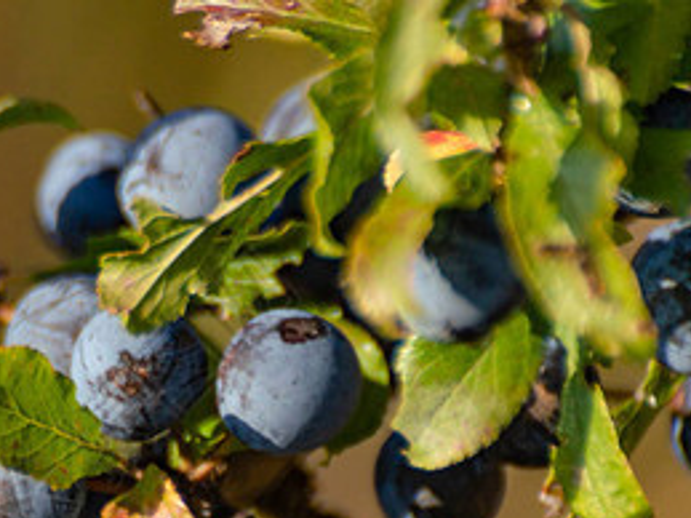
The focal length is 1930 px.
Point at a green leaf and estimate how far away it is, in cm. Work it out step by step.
Pixel: (569, 228)
Edge pixels: (526, 100), (614, 356)
Size in pixels = sqrt((614 - 526)^2 + (356 - 100)^2) = 271 px
True size: about 2.0 cm
Distance = focal length * true size / size in pixels = 1930 * 2.0 / 271 = 14.2 cm
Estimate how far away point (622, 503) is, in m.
0.158
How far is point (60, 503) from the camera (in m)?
0.171
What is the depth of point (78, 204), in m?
0.206
